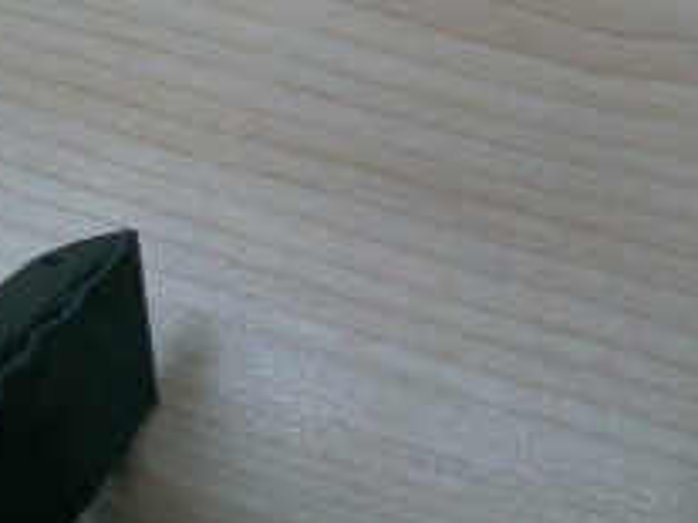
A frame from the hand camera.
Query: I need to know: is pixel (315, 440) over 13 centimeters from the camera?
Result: Nope
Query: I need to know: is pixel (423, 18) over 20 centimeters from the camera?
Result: Nope
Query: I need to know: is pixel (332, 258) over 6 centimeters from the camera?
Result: Yep
